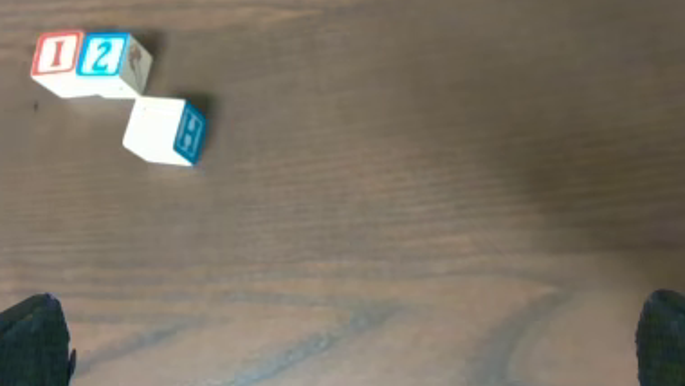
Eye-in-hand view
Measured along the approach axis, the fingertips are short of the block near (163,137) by 212 mm.
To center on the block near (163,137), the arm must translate left.
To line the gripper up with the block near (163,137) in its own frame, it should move 99 mm left and 67 mm down.
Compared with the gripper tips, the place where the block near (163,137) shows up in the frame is higher.
